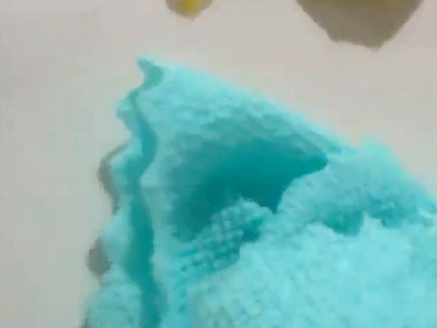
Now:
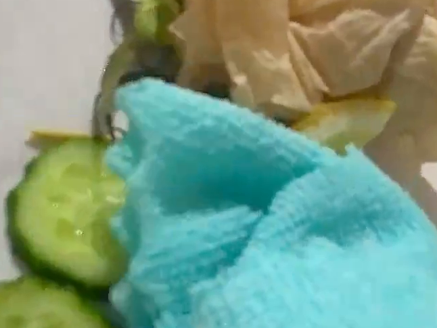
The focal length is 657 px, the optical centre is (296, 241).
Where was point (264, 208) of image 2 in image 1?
moved
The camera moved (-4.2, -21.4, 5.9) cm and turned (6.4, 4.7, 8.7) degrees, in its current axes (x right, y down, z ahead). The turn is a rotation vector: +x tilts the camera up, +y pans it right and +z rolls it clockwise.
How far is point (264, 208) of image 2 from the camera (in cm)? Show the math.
Same point in image 1: it moved, so can't triangulate
Depth by eye ~ 10.6 cm
